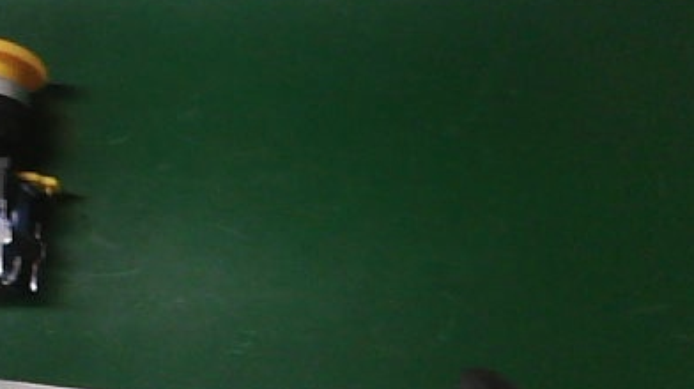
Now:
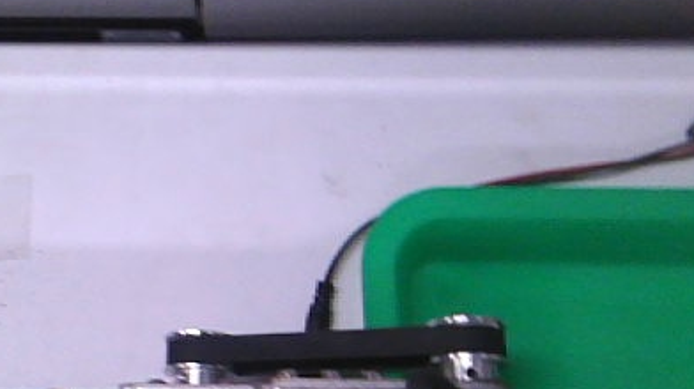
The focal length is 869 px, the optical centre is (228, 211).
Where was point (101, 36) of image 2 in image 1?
out of view
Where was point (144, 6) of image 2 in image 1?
out of view
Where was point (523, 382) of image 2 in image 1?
out of view
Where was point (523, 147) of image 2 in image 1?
out of view
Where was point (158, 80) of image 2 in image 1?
out of view
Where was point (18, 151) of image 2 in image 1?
out of view
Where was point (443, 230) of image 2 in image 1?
out of view
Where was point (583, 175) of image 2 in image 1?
out of view
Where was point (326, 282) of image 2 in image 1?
out of view
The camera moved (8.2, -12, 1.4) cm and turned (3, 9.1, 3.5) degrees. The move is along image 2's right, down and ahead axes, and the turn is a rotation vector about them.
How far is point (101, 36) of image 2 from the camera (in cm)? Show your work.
In image 1: out of view, so can't triangulate
Depth by eye ≈ 41.6 cm
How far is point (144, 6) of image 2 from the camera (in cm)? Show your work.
In image 1: out of view, so can't triangulate
Depth by eye ≈ 39.8 cm
